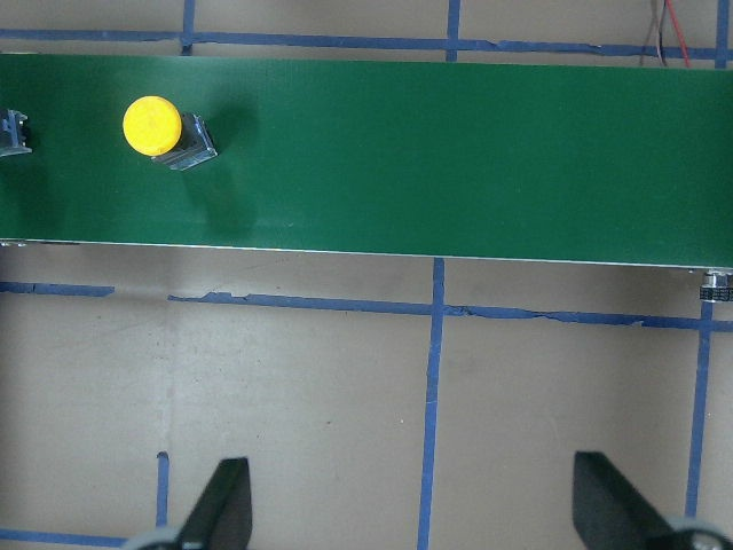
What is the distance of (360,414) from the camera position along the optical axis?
1.590 feet

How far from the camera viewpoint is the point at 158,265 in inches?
19.30

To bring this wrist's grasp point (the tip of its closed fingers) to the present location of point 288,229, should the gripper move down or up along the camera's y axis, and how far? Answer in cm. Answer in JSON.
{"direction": "up", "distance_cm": 9.3}

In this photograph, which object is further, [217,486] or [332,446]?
[332,446]

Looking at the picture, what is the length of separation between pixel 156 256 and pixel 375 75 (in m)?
0.258

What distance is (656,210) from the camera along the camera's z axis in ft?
1.296

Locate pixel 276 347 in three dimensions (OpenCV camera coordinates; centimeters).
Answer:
(-8.9, 7.0, 48.7)

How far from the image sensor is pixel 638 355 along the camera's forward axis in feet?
1.541

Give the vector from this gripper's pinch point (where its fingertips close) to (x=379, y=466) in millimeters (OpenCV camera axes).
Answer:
(-5, 119, 325)

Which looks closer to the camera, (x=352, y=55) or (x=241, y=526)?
(x=241, y=526)

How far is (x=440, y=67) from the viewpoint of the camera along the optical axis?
40.3 centimetres

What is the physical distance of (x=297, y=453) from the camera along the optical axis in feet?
1.603

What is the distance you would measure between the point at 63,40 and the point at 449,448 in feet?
1.701

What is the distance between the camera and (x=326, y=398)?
1.594ft

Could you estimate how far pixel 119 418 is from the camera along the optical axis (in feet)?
1.629

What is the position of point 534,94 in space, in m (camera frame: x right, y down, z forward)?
(0.121, -0.133, 0.398)

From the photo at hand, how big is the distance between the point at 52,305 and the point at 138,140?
0.774 feet

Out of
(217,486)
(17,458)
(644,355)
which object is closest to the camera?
(217,486)

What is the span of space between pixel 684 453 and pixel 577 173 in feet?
0.905

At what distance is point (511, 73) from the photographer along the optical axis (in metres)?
0.399

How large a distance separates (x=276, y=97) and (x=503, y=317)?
0.268 meters

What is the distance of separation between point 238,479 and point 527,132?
34.4 centimetres

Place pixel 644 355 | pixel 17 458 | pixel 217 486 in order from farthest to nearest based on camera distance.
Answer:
pixel 17 458, pixel 644 355, pixel 217 486

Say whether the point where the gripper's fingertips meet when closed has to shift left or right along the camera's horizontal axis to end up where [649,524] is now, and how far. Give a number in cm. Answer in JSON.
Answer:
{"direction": "right", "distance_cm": 4.7}

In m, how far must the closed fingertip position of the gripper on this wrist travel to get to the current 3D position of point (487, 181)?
0.284

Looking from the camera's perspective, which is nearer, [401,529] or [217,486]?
[217,486]

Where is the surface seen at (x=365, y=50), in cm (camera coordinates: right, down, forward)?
(-0.6, -19.8, 47.5)
